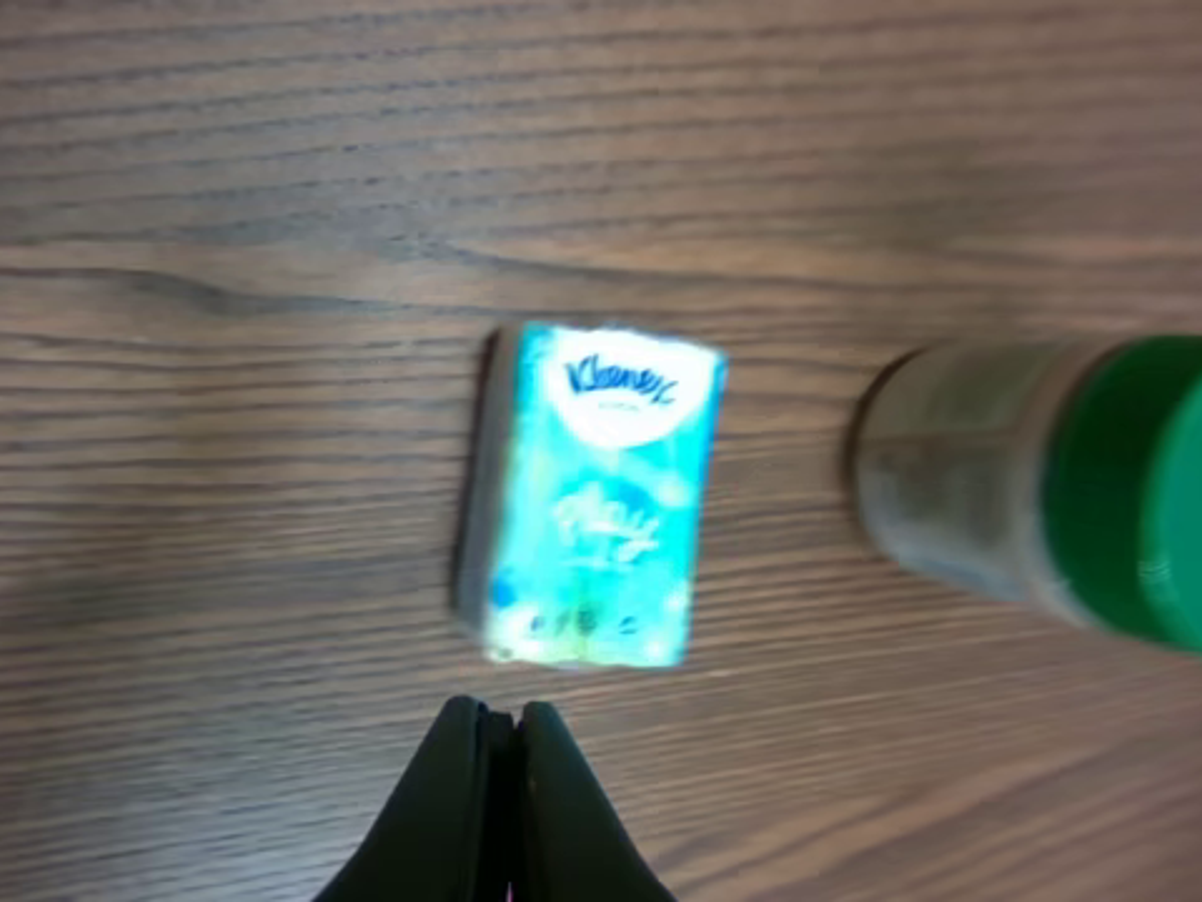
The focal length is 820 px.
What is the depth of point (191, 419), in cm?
18.1
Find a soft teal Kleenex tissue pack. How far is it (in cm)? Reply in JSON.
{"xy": [602, 402], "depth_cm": 16.6}
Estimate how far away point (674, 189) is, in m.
0.207
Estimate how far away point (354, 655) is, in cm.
19.6
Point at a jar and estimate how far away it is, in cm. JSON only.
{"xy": [1075, 467], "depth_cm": 16.3}
